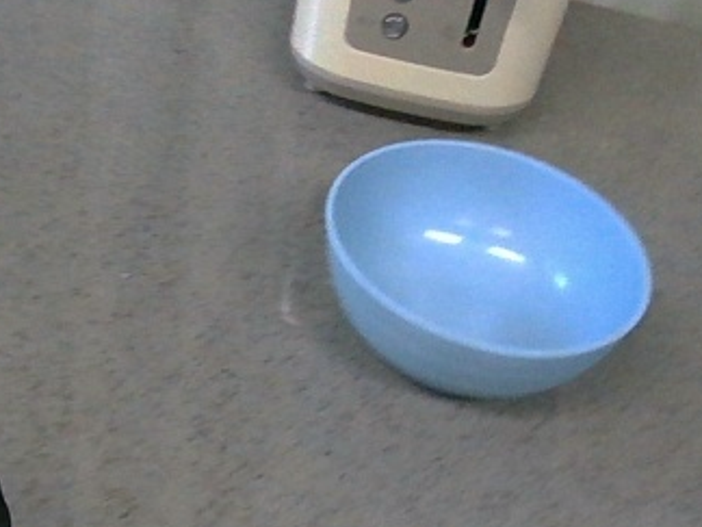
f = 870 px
Point column 497, row 371 has a depth from the camera of 31.9 cm.
The camera sees point column 261, row 341 at a depth of 36.9 cm.
The estimated depth of point column 328, row 317 from the camera is 38.8 cm.
Seen from the camera, of point column 48, row 185 and point column 692, row 196 the further one is point column 692, row 196.
Of point column 696, row 300 and point column 102, row 70, the one with the larger depth is point column 102, row 70.
